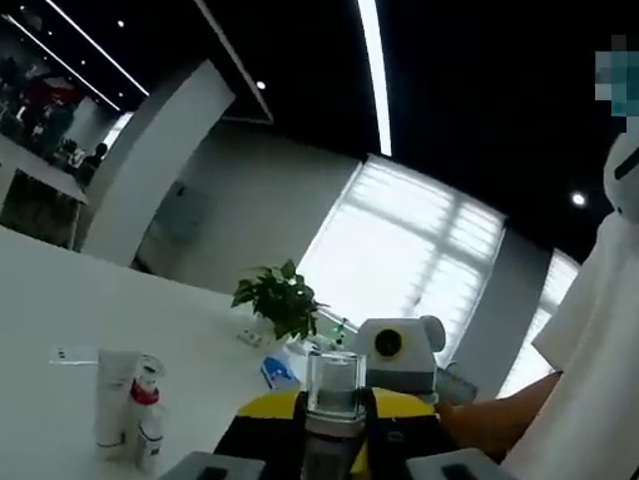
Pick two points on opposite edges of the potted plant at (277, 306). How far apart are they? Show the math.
True size ≈ 25.2 cm
Edges: (258, 320), (308, 286)
Size in pixels = √((308 - 258)² + (320 - 286)²) = 60 px
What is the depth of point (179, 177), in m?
3.146
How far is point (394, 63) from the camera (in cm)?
164.1
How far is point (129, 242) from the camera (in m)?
2.177
